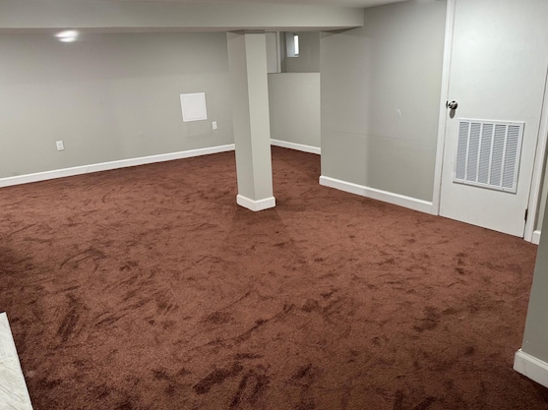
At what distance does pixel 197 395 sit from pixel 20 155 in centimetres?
541

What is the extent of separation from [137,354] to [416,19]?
3788 millimetres

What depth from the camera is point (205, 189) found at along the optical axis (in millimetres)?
5730

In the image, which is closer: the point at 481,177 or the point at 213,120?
the point at 481,177

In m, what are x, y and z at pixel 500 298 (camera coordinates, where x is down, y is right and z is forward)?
(0.62, 1.49, 2.94)

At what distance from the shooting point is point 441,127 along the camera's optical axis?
429 cm

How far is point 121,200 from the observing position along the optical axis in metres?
5.43

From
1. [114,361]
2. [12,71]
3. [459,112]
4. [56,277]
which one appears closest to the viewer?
[114,361]

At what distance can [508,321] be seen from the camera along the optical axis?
269 centimetres

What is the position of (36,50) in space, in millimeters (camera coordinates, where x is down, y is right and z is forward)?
(-2079, -3194, 6079)

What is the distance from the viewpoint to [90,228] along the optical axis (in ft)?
14.8

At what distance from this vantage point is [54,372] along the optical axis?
2400 millimetres

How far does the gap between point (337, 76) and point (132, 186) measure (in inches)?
119

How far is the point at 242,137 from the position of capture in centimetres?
475

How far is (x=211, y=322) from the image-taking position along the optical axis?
2797mm

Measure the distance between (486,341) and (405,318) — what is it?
18.1 inches

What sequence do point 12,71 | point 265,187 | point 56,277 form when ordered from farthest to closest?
point 12,71 > point 265,187 > point 56,277

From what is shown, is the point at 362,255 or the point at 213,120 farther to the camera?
the point at 213,120

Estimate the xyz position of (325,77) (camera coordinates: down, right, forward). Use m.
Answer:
(-1.52, 0.61, 5.36)

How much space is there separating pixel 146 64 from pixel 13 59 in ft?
5.88

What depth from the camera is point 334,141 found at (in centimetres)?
546

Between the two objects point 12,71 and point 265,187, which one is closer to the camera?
point 265,187

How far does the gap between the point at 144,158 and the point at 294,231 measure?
393cm
